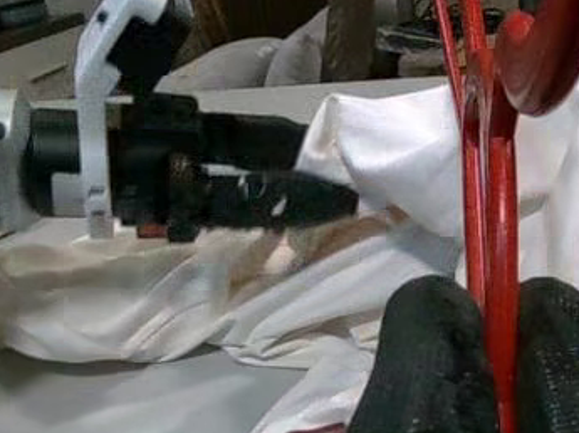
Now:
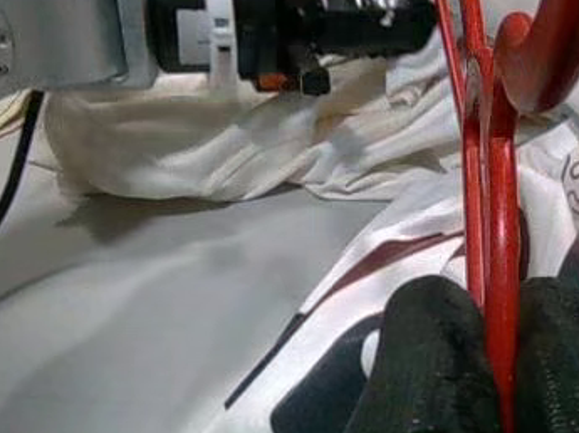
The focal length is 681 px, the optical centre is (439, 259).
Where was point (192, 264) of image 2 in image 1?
out of view
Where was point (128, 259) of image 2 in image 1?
[42, 425]
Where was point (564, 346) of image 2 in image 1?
on the gripper
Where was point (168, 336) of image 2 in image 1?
out of view
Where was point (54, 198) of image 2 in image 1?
out of view
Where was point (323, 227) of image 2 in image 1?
[238, 396]
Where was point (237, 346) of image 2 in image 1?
out of view
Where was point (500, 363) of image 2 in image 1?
on the gripper
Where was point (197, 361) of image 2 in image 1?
out of view
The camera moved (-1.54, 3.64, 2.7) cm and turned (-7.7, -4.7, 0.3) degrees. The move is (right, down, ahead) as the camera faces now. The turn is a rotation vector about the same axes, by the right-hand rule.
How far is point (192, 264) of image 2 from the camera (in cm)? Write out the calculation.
Match in image 1: out of view, so can't triangulate
Depth by eye ~ 31.8 cm
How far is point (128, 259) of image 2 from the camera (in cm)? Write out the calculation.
Match in image 1: (42, 425)
Lens distortion: small
Corrected for the turn = (42, 425) rotated by (7.7, 4.7, -0.3) degrees = (122, 327)
Parallax in y = 327 - 259 = 68 px
Pixels from centre = 327 - 259 = 68 px
Depth = (focal length * move down - pixels from centre * move ahead) / parallax = (681 * 3.64 - 68 * 2.7) / 68 = (2478.84 - 183.6) / 68 = 2295.24 / 68 = 33.8 cm
